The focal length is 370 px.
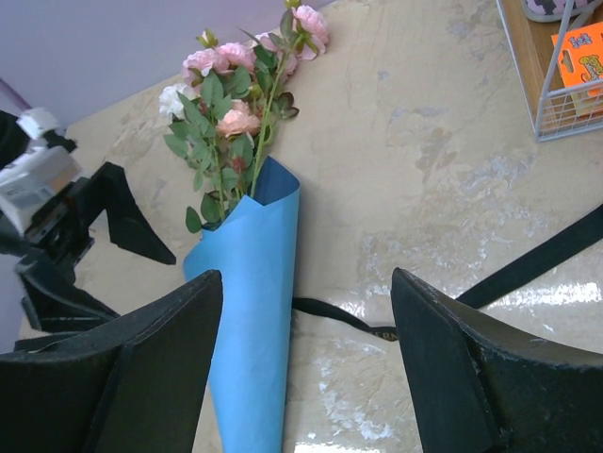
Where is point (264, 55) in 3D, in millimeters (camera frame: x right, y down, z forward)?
(-65, -257, 536)

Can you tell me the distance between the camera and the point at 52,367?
0.170ft

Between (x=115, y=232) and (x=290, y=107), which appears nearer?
(x=115, y=232)

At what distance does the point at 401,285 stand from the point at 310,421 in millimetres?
347

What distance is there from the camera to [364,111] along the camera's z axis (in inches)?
19.97

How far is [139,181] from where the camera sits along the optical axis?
0.693m

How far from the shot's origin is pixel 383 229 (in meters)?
0.444

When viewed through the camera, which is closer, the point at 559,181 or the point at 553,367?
the point at 553,367

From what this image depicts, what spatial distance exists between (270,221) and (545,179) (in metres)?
0.297

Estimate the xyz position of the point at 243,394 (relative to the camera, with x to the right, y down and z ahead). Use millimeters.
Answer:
(-74, 184, 418)

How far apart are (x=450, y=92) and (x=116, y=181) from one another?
1.302 ft

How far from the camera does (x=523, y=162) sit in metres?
0.394

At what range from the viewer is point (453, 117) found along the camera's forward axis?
1.461 feet

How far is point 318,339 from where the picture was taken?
0.442 meters

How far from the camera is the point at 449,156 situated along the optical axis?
43.4 cm

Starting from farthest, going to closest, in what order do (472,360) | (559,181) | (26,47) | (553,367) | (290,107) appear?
(26,47) > (290,107) > (559,181) > (472,360) > (553,367)

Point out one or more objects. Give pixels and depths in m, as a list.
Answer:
- loose black ribbon (528, 265): 0.363 m

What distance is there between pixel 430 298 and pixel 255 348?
1.125ft
